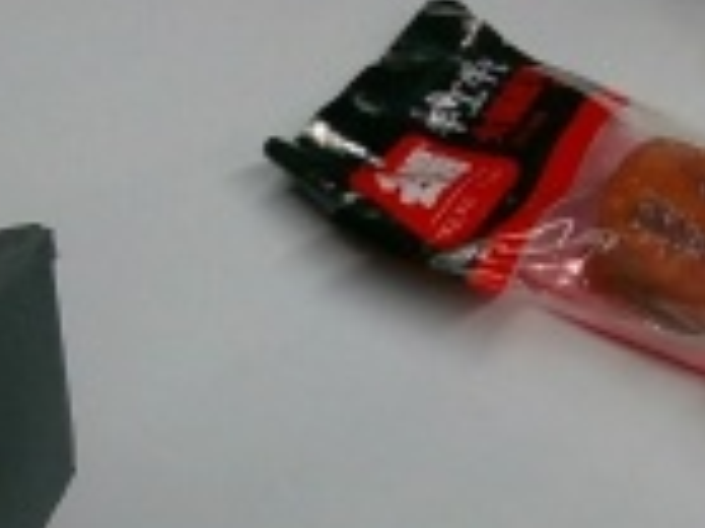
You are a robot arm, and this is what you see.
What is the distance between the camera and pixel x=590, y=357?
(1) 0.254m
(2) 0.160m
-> 1
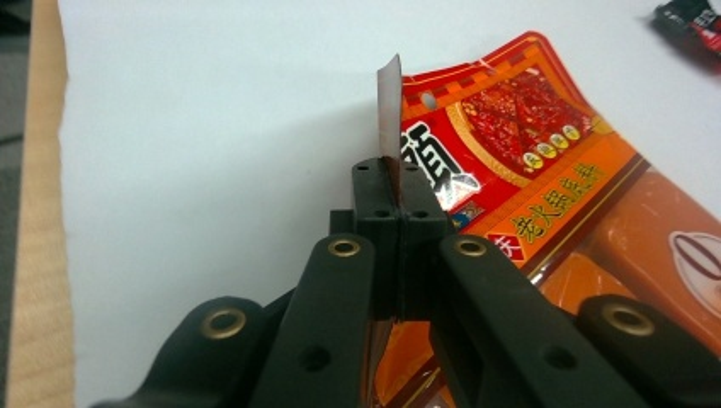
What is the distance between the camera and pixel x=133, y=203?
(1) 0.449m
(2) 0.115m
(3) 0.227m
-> 2
